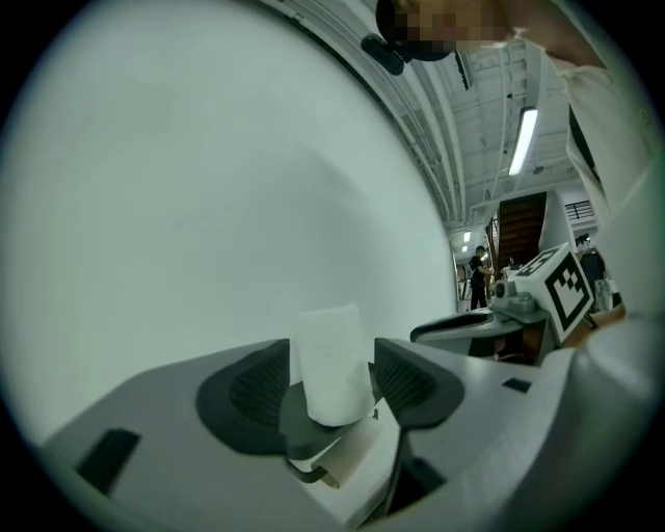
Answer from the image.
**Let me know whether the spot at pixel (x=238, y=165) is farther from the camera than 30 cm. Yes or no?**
no

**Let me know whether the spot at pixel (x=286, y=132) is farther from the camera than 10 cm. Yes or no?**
yes

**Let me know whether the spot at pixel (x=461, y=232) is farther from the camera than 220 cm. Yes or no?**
yes

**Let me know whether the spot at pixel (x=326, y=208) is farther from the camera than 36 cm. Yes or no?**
no

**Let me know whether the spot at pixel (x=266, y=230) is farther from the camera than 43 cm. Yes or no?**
no

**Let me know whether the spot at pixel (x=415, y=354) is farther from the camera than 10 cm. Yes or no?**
no

